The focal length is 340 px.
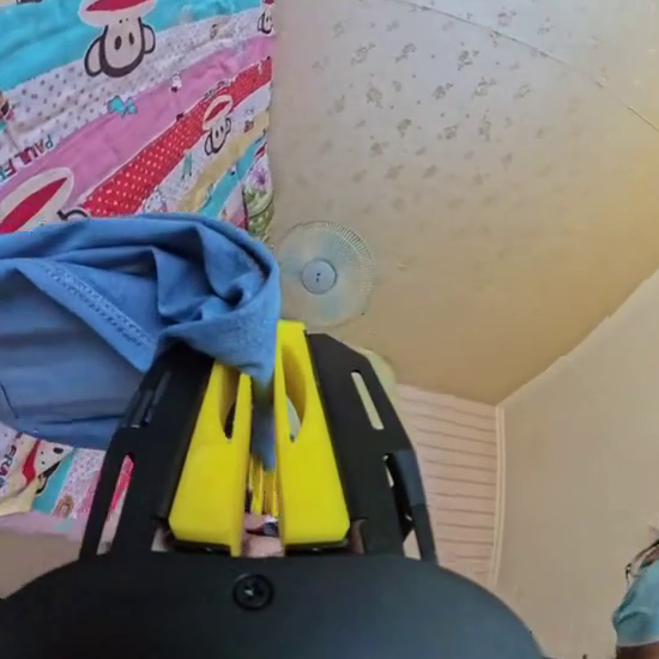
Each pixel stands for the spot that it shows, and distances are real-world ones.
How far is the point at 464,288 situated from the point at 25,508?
1.955 meters

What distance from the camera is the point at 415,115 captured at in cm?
113.4

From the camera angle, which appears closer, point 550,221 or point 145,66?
point 145,66

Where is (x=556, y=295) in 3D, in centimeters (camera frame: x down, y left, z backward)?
(-18.3, -127.6, -168.5)

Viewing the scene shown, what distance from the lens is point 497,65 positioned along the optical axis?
91.2cm

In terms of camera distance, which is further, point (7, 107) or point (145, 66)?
point (145, 66)

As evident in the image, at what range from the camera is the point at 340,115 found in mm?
1177

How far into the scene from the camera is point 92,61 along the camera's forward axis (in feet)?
0.986

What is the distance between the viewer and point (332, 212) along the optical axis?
5.091ft

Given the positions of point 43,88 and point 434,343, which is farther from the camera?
point 434,343

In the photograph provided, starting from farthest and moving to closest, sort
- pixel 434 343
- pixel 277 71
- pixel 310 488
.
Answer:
pixel 434 343
pixel 277 71
pixel 310 488

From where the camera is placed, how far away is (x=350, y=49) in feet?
3.152

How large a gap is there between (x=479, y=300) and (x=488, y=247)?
37.2 cm

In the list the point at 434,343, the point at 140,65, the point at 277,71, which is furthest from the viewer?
the point at 434,343

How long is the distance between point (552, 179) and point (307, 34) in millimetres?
1121

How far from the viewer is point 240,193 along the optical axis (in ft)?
3.877

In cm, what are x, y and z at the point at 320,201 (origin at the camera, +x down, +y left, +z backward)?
(-58.9, 3.0, -151.1)

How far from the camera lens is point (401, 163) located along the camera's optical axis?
4.293 feet

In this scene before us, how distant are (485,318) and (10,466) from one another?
2.156 meters

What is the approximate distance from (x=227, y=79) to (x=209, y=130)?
16.8cm

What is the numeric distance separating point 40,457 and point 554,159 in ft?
5.971

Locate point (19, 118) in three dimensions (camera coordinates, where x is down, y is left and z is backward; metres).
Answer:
(-0.250, 0.343, -0.232)

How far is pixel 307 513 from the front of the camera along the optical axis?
0.066 meters
